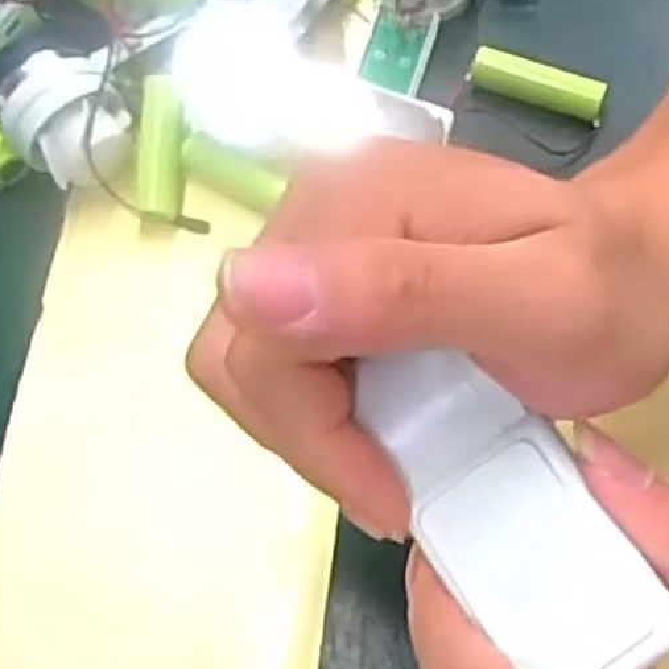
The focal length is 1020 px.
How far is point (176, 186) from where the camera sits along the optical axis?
0.373 metres

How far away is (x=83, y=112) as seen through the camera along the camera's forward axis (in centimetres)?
35.6

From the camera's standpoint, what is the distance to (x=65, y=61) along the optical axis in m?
0.360

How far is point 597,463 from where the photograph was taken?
0.210 meters

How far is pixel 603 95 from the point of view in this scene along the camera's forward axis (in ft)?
1.208

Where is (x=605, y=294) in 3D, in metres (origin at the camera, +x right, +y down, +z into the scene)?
(0.053, -0.008, 0.195)

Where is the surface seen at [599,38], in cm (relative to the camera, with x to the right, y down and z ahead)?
(10.3, -11.4, 38.8)

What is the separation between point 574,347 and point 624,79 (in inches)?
8.47

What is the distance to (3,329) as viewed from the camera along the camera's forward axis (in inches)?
14.27

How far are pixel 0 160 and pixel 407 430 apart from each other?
0.698 feet

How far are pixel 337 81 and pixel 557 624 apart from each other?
0.210m

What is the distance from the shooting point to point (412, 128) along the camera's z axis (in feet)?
1.158

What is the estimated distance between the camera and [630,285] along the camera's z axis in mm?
204

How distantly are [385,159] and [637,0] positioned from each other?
0.242 meters

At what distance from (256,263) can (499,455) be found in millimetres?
73

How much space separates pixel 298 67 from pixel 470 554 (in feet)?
0.647

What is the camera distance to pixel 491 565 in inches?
8.46

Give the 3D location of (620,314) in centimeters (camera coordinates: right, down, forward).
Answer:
(5.7, -0.4, 19.7)
